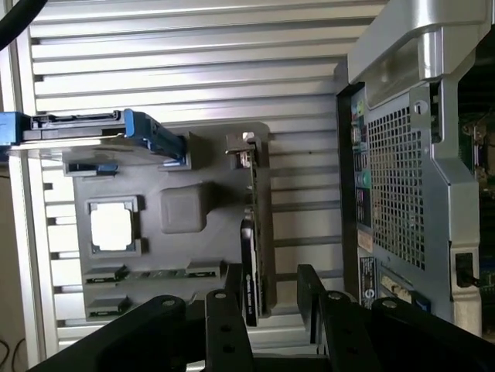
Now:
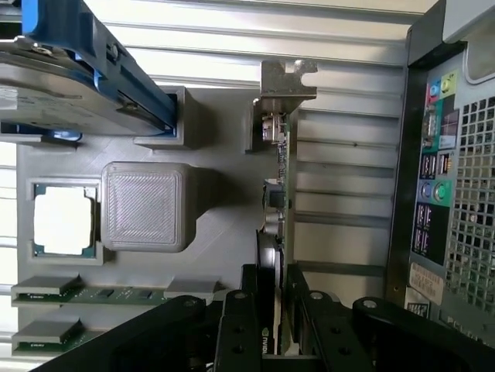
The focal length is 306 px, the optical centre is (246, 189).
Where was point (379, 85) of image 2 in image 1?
[321, 108]
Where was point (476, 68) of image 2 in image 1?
[370, 99]
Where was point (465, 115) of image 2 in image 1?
[369, 129]
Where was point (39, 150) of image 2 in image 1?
[89, 179]
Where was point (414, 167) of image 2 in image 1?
[351, 163]
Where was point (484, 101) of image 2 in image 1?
[378, 120]
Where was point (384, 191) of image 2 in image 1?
[333, 182]
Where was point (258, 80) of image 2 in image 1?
[237, 114]
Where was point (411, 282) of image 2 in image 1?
[359, 243]
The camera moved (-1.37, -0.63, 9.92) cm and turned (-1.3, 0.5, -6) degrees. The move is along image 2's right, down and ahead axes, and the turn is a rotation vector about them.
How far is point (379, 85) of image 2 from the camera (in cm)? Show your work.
Same point in image 1: (321, 108)
Lens distortion: small
With the camera's turn undone = (321, 108) rotated by (1.3, -0.5, 6) degrees = (327, 109)
Disparity in x = 327 - 379 = -52 px
Pixels from centre = 327 - 246 = 81 px
Depth = (focal length × move right - pixels from centre × move ahead) / disparity = (306 × (-1.37) - 81 × 9.92) / (-52) = (-419.22 - 803.52) / (-52) = -1222.74 / (-52) = 23.5 cm
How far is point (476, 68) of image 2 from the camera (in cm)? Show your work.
Same point in image 1: (370, 99)
Lens distortion: small
With the camera's turn undone = (370, 99) rotated by (1.3, -0.5, 6) degrees = (377, 105)
Disparity in x = 377 - 476 = -99 px
Pixels from centre = 377 - 246 = 131 px
Depth = (focal length × move right - pixels from centre × move ahead) / disparity = (306 × (-1.37) - 131 × 9.92) / (-99) = (-419.22 - 1299.52) / (-99) = -1718.74 / (-99) = 17.4 cm
